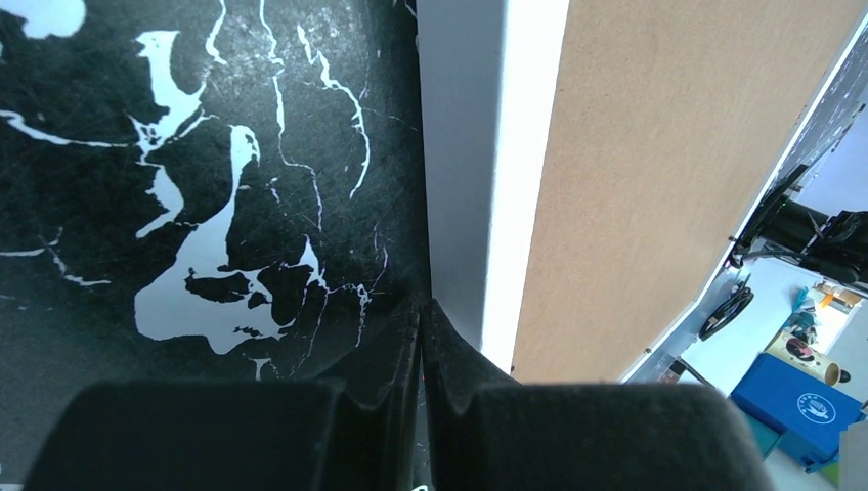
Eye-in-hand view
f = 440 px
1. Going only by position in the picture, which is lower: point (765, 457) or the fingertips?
In the picture, point (765, 457) appears lower than the fingertips.
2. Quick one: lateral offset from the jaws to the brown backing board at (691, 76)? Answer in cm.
Roughly 10.2 cm to the right for the brown backing board at (691, 76).
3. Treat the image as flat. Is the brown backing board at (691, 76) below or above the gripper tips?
In the image, the brown backing board at (691, 76) is above the gripper tips.
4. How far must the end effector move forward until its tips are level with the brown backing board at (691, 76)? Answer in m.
Something like 0.073 m.
